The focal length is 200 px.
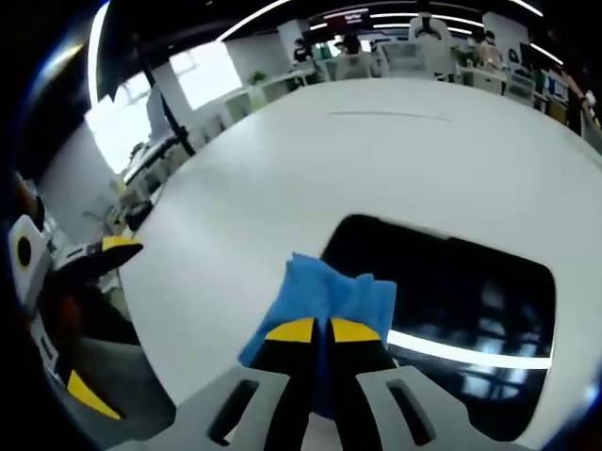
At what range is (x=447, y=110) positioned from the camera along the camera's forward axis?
31.3 centimetres

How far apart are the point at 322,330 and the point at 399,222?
116mm

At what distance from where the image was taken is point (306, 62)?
10.289 feet

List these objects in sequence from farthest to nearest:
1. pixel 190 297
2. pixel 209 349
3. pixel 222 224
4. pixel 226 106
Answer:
pixel 226 106 → pixel 222 224 → pixel 190 297 → pixel 209 349

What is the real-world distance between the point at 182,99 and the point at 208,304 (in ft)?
16.47

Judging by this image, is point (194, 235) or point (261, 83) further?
point (261, 83)

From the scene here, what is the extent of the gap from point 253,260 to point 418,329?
0.16 m

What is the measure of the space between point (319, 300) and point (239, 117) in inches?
190.38

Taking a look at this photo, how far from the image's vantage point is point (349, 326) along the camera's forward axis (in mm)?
94

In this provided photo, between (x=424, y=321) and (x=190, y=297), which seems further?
(x=190, y=297)

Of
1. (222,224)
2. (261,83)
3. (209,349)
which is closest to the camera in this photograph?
(209,349)

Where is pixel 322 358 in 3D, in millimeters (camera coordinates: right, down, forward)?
(10, 69, 87)

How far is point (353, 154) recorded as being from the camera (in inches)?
10.44

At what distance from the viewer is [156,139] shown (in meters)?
0.59

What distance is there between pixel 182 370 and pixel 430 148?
0.41 meters

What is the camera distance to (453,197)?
0.16 meters

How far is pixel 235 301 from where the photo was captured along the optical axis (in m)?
0.17

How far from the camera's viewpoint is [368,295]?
10.5 cm

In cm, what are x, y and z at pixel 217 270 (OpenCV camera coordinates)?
(-9.1, 4.8, 19.9)

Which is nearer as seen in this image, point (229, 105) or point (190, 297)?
point (190, 297)

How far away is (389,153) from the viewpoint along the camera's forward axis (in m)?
0.24

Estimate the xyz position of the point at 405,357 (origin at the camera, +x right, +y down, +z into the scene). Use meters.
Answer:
(0.064, 0.082, 0.091)

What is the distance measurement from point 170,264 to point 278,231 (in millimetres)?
172
